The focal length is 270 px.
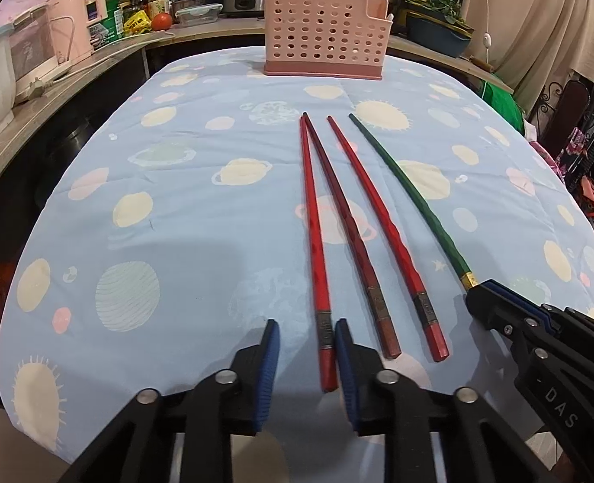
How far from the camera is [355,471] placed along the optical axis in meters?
0.085

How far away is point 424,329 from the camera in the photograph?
127 millimetres

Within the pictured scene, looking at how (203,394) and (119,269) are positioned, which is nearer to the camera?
(203,394)

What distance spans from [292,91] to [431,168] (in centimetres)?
19.4

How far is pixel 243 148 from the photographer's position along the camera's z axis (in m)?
0.215

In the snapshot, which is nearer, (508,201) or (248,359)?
(248,359)

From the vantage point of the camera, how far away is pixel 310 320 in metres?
0.131

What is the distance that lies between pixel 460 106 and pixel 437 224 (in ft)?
1.022

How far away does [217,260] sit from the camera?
15.0cm

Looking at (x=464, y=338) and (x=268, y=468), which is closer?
(x=268, y=468)

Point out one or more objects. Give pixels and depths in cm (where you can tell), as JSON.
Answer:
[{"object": "pink perforated utensil basket", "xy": [325, 28], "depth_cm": 28.3}, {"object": "dark red chopstick", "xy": [349, 236], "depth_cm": 16.4}, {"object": "blue planet-print tablecloth", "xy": [176, 236], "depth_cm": 15.9}, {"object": "pink appliance", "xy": [68, 24]}]

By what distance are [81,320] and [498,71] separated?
167.6 centimetres

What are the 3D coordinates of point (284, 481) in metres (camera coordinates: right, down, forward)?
(-0.007, 0.106, 0.082)

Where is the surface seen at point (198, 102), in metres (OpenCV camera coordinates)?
(-0.120, -0.169, 0.277)

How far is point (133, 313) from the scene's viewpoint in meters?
0.126

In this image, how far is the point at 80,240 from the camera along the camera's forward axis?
0.154 meters

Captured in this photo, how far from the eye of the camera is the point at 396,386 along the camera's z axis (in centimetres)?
6.9

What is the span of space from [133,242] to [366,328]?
0.510 feet
